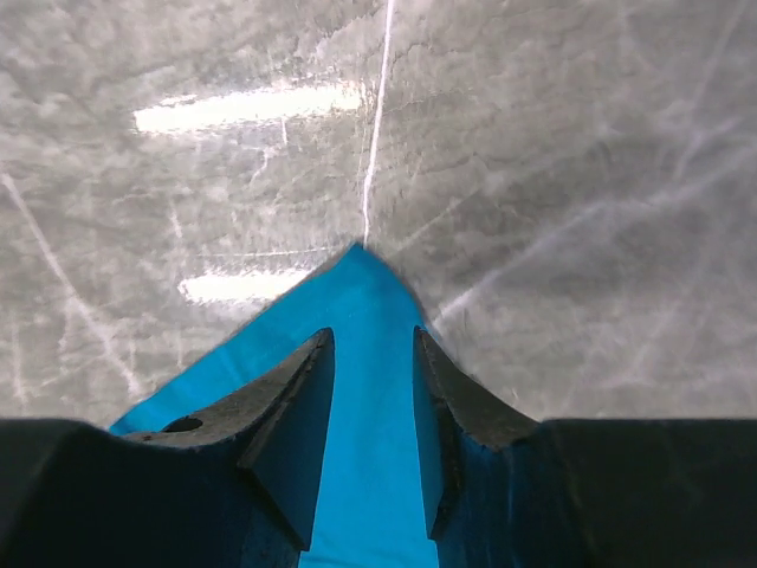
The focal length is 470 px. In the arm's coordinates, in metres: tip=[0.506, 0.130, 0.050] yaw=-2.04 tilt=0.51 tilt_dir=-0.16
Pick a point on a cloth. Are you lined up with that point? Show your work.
Cloth: at (369, 511)
Where the gripper would land: (388, 299)
Offset right in the picture ≈ -0.011 m
Offset up in the picture ≈ -0.116 m
Picture right, in the arm's axes = (cos(yaw), sin(yaw)) = (cos(-2.04), sin(-2.04)) = (-0.452, -0.892)
Picture up, in the arm's axes = (-sin(yaw), cos(yaw)) = (0.892, -0.452)
Move = offset right * picture right + offset up * picture up = -0.011 * (-0.452, -0.892) + (-0.116) * (0.892, -0.452) = (-0.099, 0.062) m
Goal = tip + move = (0.506, 0.130) + (-0.099, 0.062) = (0.407, 0.192) m
Length of the move = sqrt((-0.099)^2 + 0.062^2) = 0.117 m
Lined up (within 0.02 m)? 0.117 >= 0.02, so no
